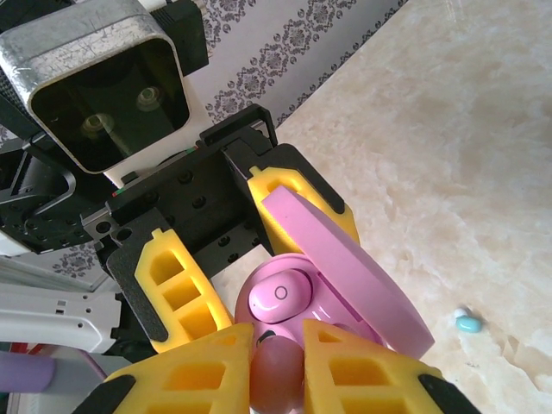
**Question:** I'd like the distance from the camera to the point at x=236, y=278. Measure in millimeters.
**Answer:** 547 mm.

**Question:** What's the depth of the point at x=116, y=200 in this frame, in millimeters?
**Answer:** 135 mm.

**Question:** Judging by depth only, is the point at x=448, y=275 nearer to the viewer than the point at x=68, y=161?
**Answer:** No.

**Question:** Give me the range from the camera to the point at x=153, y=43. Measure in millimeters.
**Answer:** 93 mm.

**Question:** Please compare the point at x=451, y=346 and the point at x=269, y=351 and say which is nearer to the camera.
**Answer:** The point at x=269, y=351.

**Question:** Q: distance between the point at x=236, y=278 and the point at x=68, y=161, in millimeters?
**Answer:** 377 mm.

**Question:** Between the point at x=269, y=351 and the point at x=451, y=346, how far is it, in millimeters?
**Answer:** 326 mm.

